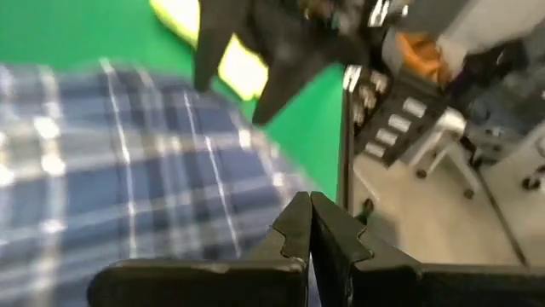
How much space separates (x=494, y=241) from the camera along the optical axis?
1737 mm

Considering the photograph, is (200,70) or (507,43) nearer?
(200,70)

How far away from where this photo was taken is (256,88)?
33.8cm

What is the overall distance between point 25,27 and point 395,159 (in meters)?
0.66

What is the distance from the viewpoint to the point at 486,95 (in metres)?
0.54

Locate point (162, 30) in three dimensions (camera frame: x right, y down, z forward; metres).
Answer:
(-0.148, -0.165, 0.359)

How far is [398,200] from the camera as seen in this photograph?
1.65 metres

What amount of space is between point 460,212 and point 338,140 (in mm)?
1895

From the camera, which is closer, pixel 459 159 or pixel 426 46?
pixel 426 46

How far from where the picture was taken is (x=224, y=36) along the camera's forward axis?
0.14 m

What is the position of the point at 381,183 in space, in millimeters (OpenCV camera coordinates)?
(653, 167, 1693)

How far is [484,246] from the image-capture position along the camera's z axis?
1.67 metres

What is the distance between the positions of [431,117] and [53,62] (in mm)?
607

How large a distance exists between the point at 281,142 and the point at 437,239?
1.63 meters

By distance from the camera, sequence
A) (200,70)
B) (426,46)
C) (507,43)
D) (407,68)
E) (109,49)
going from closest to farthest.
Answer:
(200,70) → (109,49) → (507,43) → (407,68) → (426,46)

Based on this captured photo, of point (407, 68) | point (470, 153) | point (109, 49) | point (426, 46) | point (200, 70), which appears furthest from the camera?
point (470, 153)

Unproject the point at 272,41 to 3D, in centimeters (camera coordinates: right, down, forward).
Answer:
(-0.1, -7.9, 18.8)

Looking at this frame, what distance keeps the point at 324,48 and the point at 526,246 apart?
2.40 meters

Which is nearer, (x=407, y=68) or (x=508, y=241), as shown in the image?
(x=407, y=68)

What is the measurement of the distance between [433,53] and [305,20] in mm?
1138

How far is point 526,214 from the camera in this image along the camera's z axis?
2.06 metres

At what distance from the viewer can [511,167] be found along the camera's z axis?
2.40 meters

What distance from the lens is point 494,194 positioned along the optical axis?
6.844 feet
